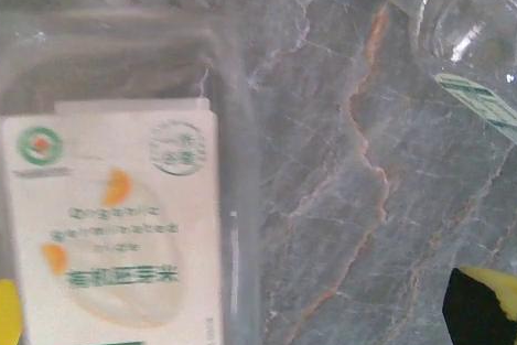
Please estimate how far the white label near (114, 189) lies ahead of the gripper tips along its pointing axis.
~37 millimeters
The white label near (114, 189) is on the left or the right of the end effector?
left
